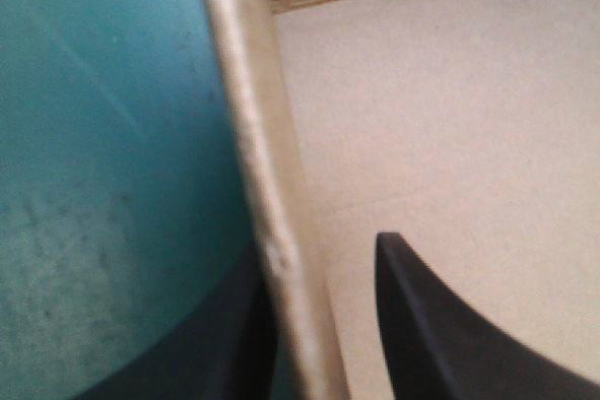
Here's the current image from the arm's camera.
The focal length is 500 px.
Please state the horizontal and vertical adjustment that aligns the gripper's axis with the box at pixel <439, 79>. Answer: 3.8 cm to the right, then 3.1 cm up.
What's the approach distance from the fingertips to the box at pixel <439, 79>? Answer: 6.3 cm.
